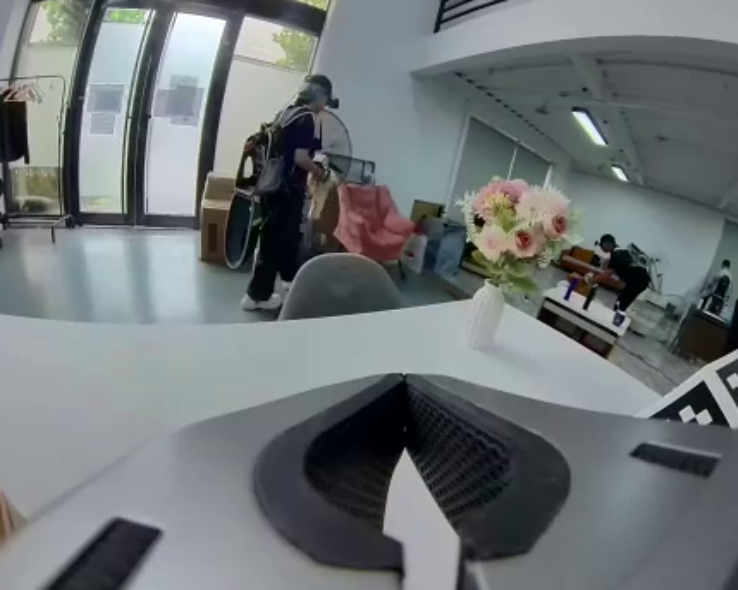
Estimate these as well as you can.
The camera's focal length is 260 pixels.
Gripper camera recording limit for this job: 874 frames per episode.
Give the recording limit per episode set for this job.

874 frames

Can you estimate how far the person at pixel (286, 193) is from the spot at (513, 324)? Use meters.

1.35 metres

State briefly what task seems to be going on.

The people seem to be handling objects around the room, though the exact task isn't clear.

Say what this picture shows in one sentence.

A wide-angle view from a gripper over a white table with a vase of pink and white flowers, in a bright room where people wearing caps and backpacks are busy in the background.

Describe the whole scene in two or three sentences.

A dark gripper part fills the foreground above a white table, which holds a white vase of pink and white flowers and has a grey chair behind it. Beyond it, a person in dark clothes with a backpack stands near a pink armchair and a large fan, with glass doors and a clothes rack to the left. On the right, under a raised upper level, another person bends over a low white table.

